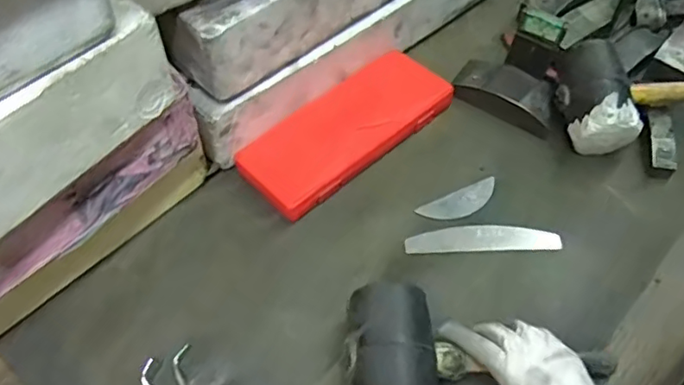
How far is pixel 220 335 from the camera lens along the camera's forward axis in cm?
52.5

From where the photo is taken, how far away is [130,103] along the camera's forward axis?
0.42 metres

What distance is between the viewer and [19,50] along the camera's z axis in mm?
333

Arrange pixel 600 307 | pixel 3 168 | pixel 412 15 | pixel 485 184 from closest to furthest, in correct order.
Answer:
pixel 3 168 → pixel 600 307 → pixel 485 184 → pixel 412 15

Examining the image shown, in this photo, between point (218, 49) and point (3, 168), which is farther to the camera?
point (218, 49)

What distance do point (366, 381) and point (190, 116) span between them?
26.9 cm

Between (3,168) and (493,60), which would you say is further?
(493,60)

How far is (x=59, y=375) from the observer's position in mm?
514

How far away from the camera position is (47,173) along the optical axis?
15.35 inches

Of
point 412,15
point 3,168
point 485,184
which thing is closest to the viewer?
point 3,168

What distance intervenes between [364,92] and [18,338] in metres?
0.43

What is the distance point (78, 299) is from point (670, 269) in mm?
588

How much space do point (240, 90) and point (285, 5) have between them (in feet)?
0.30

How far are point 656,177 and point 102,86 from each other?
1.887 ft

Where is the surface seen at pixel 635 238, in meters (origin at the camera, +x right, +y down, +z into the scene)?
(0.306, 0.048, 0.612)

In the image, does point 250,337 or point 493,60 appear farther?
point 493,60

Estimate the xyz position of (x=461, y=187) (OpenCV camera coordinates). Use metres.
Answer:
(0.130, -0.005, 0.638)

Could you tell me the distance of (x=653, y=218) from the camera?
0.63 meters

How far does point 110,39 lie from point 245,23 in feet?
0.53

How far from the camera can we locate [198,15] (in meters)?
0.52

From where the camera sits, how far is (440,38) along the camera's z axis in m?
0.79

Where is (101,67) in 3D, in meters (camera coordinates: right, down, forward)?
(-0.158, -0.082, 0.385)

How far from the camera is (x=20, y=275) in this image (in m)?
0.46
